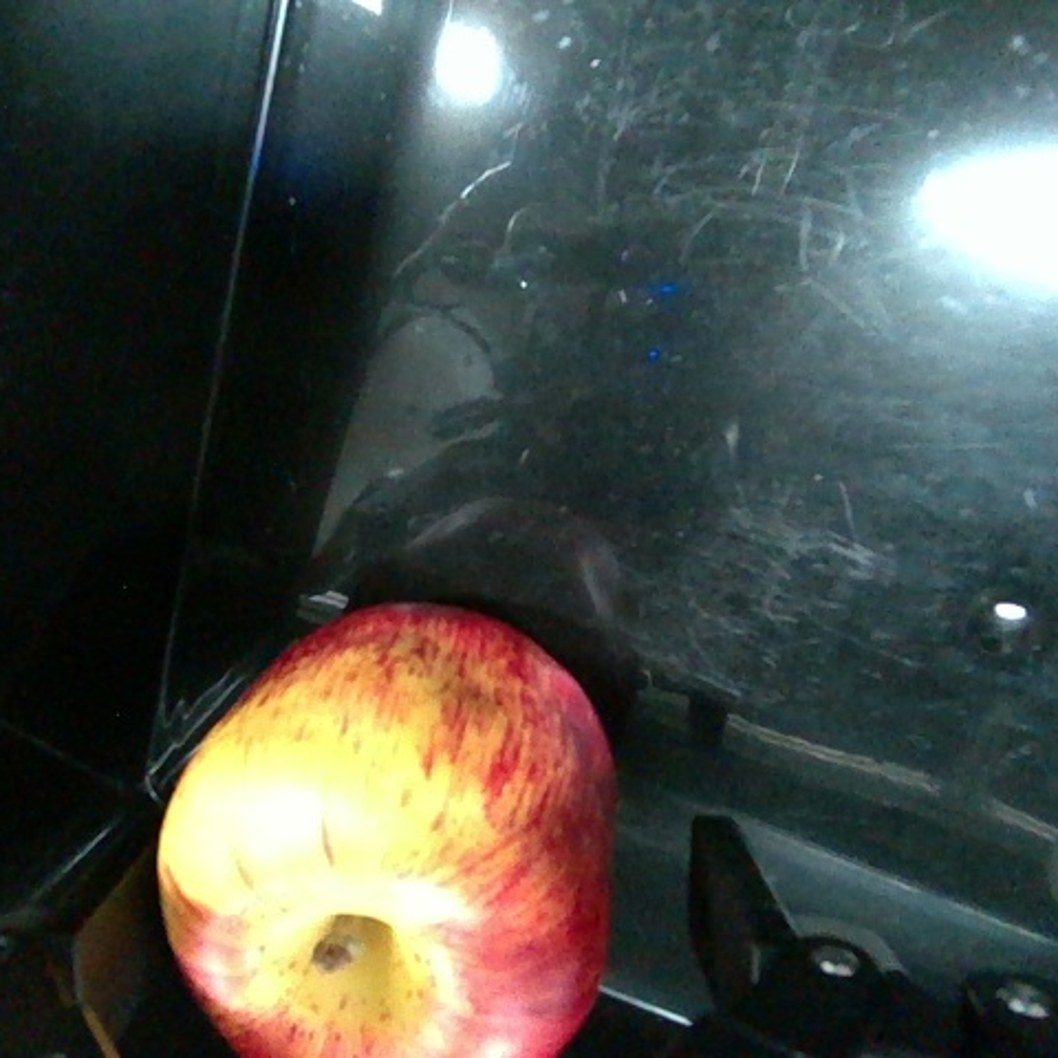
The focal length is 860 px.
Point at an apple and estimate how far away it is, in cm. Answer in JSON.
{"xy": [384, 849], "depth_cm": 10.9}
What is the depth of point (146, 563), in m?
0.165
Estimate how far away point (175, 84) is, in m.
0.123
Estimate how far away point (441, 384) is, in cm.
15.4
